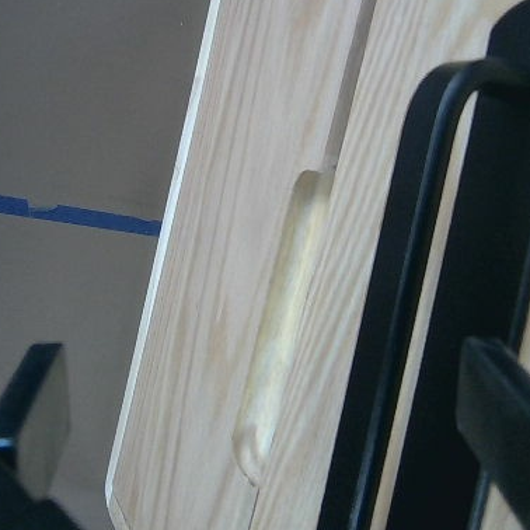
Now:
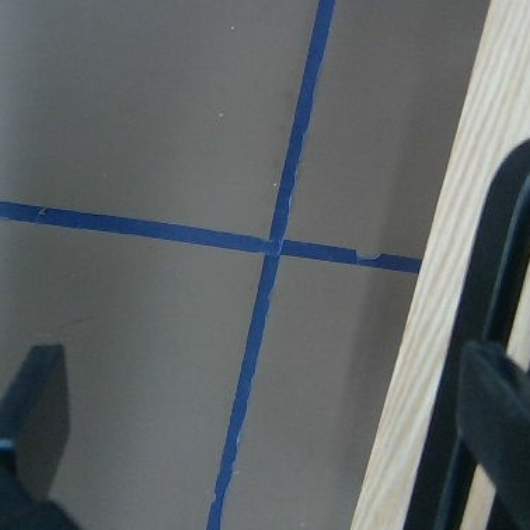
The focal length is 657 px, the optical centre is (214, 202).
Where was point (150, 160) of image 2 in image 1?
out of view
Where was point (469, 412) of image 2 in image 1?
on the gripper
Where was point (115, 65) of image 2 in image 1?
out of view
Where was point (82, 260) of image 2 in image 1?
out of view
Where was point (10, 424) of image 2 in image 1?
on the gripper
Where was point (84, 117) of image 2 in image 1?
out of view
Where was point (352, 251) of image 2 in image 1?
[22, 201]
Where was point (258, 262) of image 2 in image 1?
out of view
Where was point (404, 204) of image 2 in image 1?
[82, 150]
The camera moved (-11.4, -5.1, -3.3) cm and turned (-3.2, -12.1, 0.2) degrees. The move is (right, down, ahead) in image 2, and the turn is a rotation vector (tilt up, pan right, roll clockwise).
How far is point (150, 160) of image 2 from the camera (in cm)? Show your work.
In image 1: out of view, so can't triangulate
Depth ≈ 37.8 cm
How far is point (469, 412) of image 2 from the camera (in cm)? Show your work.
In image 1: it moves with the camera, so can't triangulate
Depth ≈ 13.9 cm
